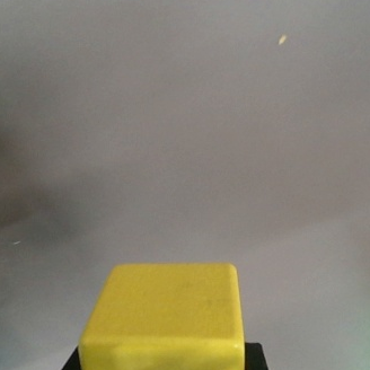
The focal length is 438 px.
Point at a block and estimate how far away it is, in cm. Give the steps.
Pixel: (164, 356)
Edge pixels: (80, 362), (245, 362)
Size in pixels = 245 - 80 = 165 px
Real size ~ 4.9 cm
Depth = focal length * real size / size in pixels = 438 * 4.9 / 165 = 13.0 cm
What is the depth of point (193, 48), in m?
0.353
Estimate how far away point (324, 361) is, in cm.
58.6
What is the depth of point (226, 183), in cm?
42.3
